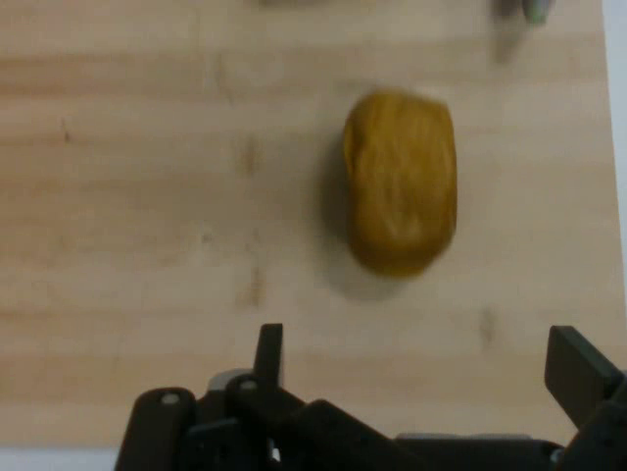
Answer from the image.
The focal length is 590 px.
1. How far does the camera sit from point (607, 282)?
~31.1 cm
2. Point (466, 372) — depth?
~31.2 cm
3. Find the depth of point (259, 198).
~32.6 cm
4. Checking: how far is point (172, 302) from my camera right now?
~32.4 cm
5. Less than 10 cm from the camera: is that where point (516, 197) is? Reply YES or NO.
NO
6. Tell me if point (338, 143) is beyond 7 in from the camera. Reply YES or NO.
YES
